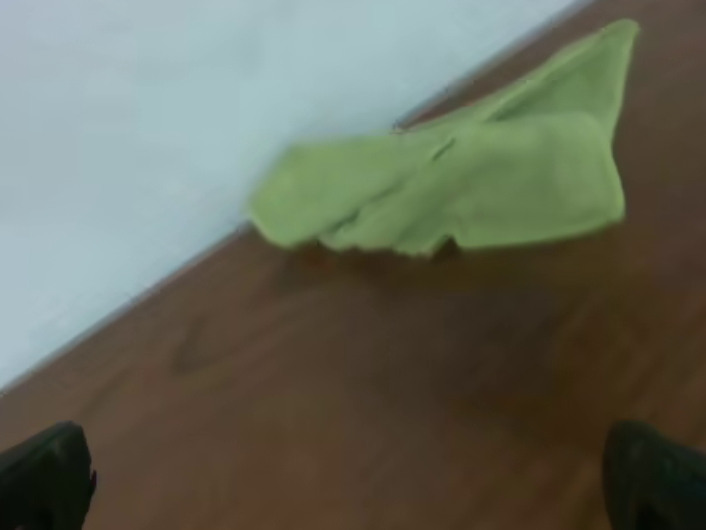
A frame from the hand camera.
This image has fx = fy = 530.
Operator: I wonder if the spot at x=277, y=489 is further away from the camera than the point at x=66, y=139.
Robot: no
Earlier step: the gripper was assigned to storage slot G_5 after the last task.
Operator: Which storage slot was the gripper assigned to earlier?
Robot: The gripper was assigned to storage slot G_5.
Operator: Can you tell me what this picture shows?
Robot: A crumpled green cloth lies partly on a brown wood-look surface and partly over a pale white area, with dark gripper tips at the bottom corners.
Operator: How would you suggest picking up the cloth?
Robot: Pinch a raised fold gently and lift.
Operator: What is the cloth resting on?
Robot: It rests mostly on the brown wood-look surface, with one end overlapping the pale white area.
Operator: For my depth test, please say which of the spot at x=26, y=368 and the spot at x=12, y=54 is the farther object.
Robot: the spot at x=26, y=368
